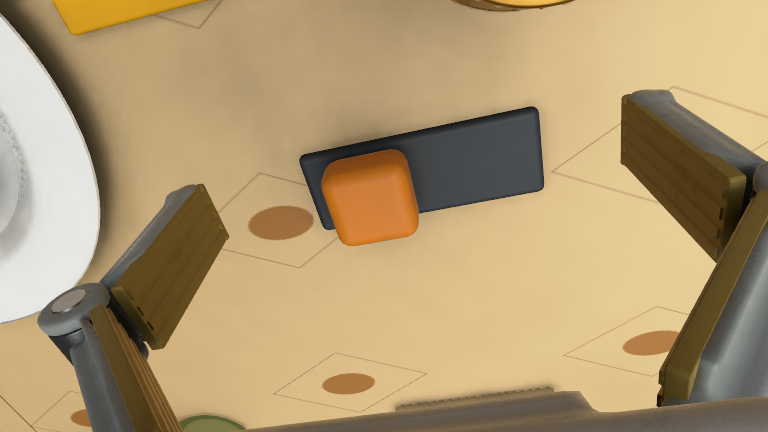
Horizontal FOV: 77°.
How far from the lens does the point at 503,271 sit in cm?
30.6

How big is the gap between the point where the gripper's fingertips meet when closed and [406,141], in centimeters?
8.7

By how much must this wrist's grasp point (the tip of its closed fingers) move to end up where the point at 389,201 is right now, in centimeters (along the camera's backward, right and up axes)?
(-7.1, -0.5, -0.8)

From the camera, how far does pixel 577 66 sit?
237 mm

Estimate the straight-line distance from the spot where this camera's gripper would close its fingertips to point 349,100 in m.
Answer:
0.093

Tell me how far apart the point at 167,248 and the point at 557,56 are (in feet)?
0.635

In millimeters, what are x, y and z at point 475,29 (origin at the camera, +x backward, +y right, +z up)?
(-229, 43, 88)

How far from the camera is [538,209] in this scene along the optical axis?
28.1 cm

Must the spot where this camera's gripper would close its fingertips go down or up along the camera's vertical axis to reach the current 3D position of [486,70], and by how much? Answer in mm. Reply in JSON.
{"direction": "up", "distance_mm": 56}

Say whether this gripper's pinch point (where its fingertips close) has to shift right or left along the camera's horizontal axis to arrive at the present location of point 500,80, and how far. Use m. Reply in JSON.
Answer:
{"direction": "right", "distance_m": 0.050}

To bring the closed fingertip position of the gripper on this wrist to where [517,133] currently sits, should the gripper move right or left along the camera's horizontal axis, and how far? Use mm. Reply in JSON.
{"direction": "right", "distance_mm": 61}

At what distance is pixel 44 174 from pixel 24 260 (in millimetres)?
69

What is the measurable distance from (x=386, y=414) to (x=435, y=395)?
0.332 meters

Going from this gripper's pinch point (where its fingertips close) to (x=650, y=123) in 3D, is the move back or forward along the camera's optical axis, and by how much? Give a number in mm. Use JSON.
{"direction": "back", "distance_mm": 34}

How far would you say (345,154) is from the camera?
26.1cm

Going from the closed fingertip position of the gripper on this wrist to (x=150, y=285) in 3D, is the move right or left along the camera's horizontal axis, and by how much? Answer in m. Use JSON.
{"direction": "left", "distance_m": 0.075}

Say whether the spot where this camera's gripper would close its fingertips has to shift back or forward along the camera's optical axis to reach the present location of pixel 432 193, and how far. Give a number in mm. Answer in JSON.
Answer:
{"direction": "forward", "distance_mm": 100}

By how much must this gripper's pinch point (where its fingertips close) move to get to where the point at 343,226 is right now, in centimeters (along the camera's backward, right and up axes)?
(-8.1, -2.9, -2.1)

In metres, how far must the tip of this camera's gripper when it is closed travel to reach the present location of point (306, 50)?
0.103

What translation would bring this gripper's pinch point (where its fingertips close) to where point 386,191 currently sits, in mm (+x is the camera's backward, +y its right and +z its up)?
(-68, -6, -4)
